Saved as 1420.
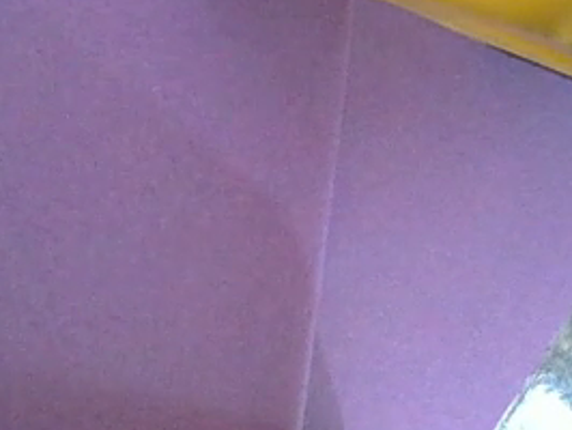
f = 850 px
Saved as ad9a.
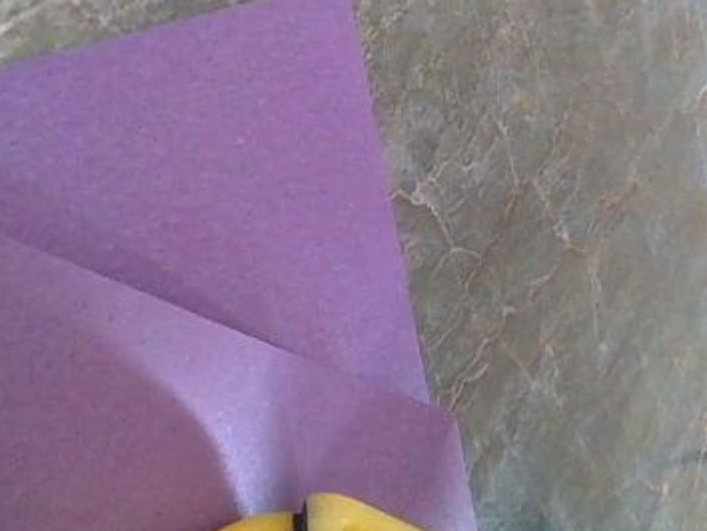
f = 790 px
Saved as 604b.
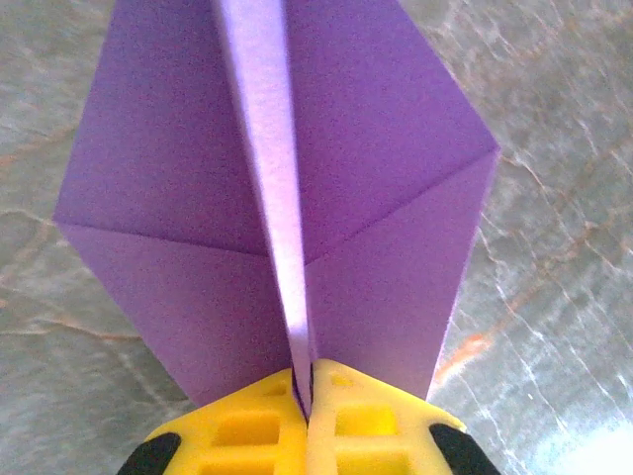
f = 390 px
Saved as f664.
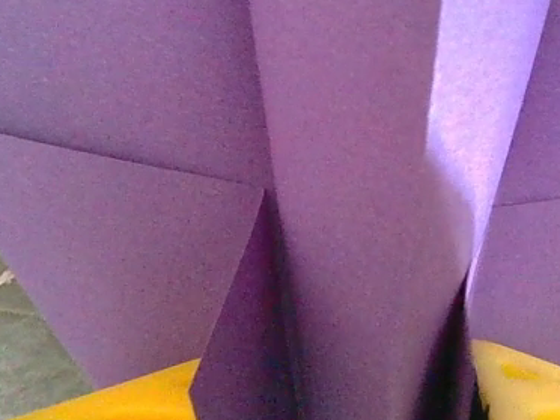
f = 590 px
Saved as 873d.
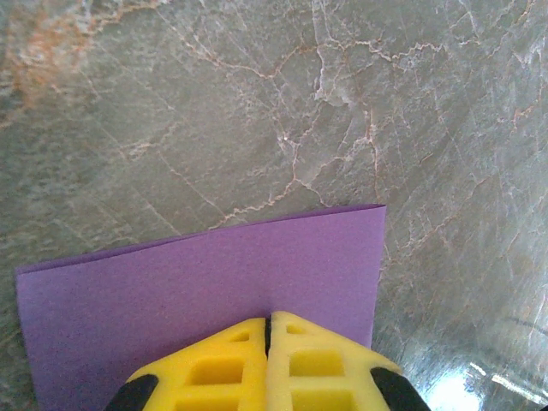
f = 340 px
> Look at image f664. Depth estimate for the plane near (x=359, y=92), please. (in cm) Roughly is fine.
7 cm
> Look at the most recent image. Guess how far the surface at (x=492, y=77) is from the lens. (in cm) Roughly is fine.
15 cm
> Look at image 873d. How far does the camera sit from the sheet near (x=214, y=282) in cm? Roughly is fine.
8 cm
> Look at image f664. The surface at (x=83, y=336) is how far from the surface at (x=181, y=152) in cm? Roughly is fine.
3 cm
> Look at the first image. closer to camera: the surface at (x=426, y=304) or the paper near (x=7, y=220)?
The paper near (x=7, y=220)
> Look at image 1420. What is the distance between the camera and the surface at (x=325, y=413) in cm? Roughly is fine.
9 cm
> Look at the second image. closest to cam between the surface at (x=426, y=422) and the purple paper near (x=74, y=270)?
The purple paper near (x=74, y=270)
